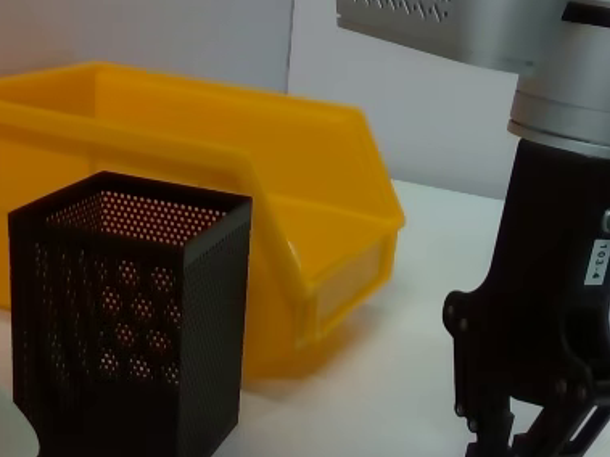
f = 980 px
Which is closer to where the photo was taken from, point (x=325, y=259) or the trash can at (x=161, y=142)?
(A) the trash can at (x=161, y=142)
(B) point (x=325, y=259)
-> A
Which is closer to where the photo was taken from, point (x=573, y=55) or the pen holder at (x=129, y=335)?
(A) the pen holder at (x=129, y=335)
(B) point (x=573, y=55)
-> B
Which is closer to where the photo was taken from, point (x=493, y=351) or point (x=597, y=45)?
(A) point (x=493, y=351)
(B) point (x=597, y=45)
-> B
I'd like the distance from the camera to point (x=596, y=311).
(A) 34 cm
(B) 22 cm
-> A
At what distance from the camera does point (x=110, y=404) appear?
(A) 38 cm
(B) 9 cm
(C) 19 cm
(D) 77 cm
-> A
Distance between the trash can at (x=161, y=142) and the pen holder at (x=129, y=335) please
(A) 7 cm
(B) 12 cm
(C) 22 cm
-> B
